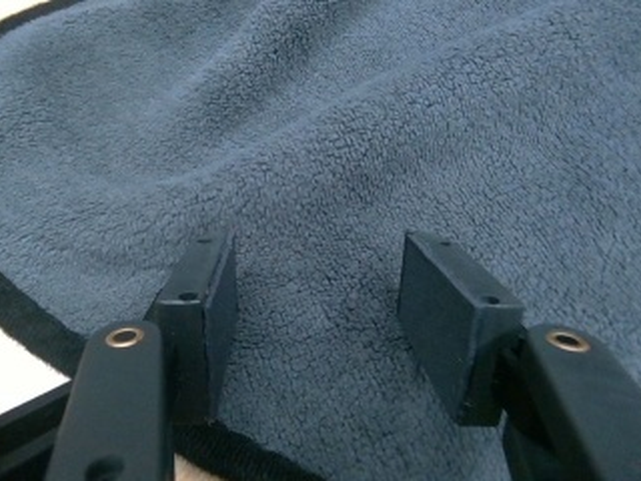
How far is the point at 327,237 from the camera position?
11.0 centimetres

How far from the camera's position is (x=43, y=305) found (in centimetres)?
9.3

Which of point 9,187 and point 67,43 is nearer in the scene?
point 9,187

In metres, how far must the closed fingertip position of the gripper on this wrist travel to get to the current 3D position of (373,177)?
0.03

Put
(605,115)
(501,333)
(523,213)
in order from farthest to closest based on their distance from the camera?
(605,115) > (523,213) > (501,333)

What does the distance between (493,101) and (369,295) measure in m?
0.07

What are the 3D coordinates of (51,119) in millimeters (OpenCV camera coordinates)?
(-84, -38, 127)

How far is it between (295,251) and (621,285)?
0.255ft

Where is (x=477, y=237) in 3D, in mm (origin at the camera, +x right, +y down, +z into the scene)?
(40, -1, 115)

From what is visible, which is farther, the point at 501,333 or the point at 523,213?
the point at 523,213

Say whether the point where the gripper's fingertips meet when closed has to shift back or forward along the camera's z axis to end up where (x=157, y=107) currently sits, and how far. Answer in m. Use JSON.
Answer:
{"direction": "forward", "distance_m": 0.025}

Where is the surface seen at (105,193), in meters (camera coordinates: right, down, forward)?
(-0.058, -0.013, 0.112)

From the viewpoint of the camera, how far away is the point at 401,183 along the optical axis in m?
0.12

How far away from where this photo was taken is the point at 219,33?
16.3cm

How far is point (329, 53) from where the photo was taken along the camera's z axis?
0.507ft

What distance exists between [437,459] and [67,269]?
0.301 feet

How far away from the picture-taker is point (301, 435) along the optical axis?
88 millimetres

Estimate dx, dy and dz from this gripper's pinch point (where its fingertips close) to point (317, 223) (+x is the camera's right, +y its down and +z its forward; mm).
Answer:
(0, -6, -1)

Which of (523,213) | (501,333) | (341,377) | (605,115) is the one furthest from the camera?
(605,115)

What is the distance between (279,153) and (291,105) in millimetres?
29

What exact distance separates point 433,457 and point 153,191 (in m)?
0.09

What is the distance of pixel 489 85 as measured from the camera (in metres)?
0.14

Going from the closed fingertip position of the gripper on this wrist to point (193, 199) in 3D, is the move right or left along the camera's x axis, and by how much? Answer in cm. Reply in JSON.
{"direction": "left", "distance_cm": 3.2}

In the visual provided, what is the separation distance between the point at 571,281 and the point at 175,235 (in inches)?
3.79

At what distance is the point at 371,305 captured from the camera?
10.2 cm

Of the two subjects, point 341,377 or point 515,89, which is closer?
point 341,377

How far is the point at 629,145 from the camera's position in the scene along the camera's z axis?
0.449 ft
